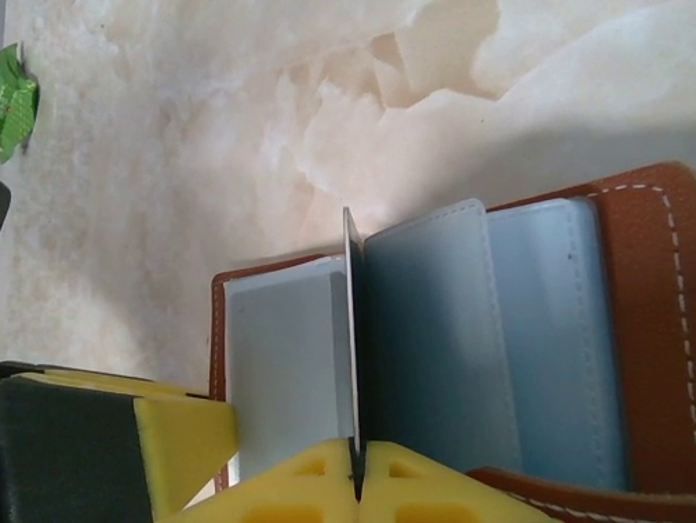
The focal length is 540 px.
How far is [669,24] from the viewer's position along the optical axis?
94 millimetres

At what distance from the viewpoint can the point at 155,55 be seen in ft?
0.826

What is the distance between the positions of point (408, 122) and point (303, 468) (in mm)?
90

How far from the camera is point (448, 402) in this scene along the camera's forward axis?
0.107m

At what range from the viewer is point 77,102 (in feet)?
1.092

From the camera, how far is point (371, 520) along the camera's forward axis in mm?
65

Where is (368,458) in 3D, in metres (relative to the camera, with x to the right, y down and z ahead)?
(0.003, 0.030, 0.082)

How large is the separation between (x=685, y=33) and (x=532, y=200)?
0.038 m

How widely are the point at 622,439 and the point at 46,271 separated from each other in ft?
1.252

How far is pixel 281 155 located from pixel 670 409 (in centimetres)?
13.2

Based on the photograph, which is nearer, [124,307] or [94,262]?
[124,307]

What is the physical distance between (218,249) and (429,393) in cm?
11.8

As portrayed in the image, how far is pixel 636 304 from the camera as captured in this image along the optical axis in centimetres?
8.5

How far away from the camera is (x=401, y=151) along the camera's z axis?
139mm

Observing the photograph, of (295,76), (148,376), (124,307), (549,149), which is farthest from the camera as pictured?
(124,307)

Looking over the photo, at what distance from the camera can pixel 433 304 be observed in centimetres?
11.1

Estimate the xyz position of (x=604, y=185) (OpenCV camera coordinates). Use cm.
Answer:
(4.4, -1.3, 9.1)

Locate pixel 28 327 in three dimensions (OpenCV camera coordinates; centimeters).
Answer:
(-23.8, 4.9, 40.5)

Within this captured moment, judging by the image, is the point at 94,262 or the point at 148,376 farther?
the point at 94,262

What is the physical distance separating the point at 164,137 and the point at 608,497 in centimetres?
22.5

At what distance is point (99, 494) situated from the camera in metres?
0.142

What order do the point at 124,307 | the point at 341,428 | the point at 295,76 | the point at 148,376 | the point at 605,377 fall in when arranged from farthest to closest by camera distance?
1. the point at 124,307
2. the point at 148,376
3. the point at 295,76
4. the point at 341,428
5. the point at 605,377

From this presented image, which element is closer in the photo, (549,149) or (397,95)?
(549,149)
